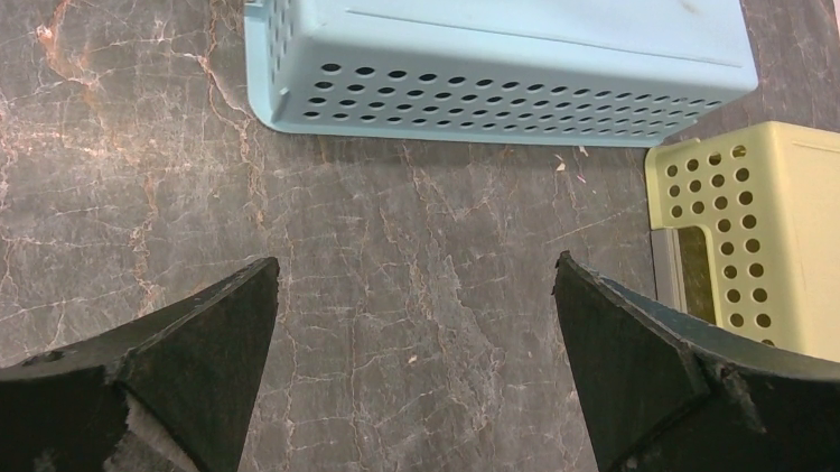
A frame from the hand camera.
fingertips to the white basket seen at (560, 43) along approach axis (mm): 124
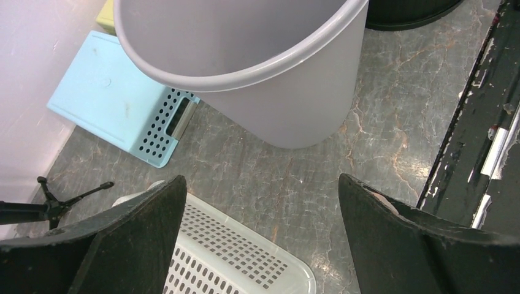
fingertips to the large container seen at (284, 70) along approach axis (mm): 76
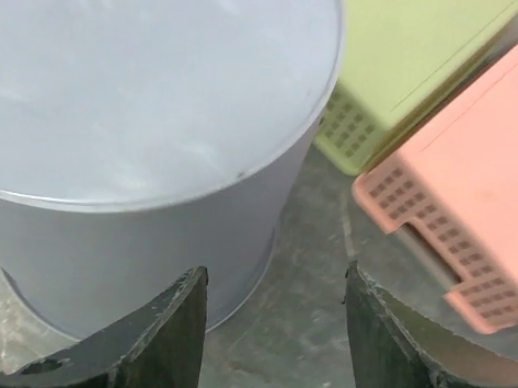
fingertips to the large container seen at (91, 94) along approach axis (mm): 58
